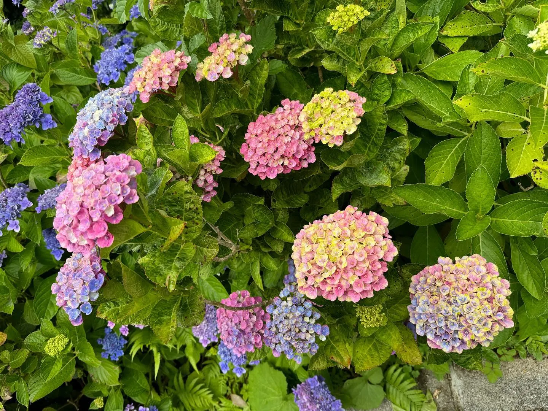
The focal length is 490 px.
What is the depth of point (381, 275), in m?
0.781
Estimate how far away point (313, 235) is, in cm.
78.6
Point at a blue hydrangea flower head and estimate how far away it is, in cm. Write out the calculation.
Pixel: (99, 121)
Opposite edges: (74, 156), (124, 88)
Size in pixels = √((124 − 74)² + (156 − 88)²) = 84 px
Real size ≈ 13.7 cm
Distance = focal length × real size / size in pixels = 490 × 13.7 / 84 = 79.9 cm
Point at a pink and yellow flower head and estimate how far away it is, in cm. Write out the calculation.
Pixel: (343, 255)
Opposite edges: (297, 277), (389, 235)
Size in pixels = √((389 − 297)² + (277 − 235)²) = 101 px
Real size ≈ 15.8 cm
Distance = focal length × real size / size in pixels = 490 × 15.8 / 101 = 76.7 cm
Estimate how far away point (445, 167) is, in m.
0.909
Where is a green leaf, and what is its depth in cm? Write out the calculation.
Pixel: (492, 107)
Opposite edges: (453, 102), (524, 110)
Size in pixels = √((524 − 453)² + (110 − 102)²) = 71 px
Real size ≈ 11.6 cm
Distance = focal length × real size / size in pixels = 490 × 11.6 / 71 = 80.1 cm
